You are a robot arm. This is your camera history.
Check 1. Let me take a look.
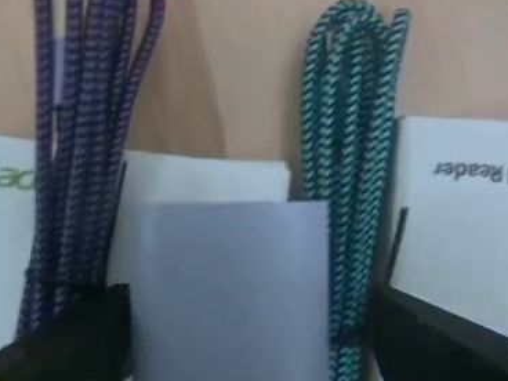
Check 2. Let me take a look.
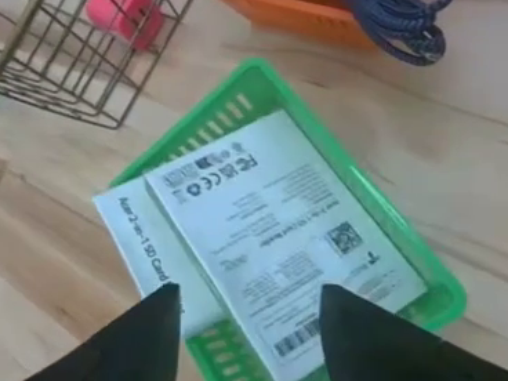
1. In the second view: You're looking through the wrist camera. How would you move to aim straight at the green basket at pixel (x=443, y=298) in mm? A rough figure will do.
right 88, then down 41
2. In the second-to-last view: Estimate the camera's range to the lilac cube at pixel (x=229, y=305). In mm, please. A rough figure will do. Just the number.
94
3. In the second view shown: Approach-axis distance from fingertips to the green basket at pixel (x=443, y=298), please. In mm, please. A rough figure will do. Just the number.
70
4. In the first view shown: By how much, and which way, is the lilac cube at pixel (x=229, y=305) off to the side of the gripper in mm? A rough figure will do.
left 6
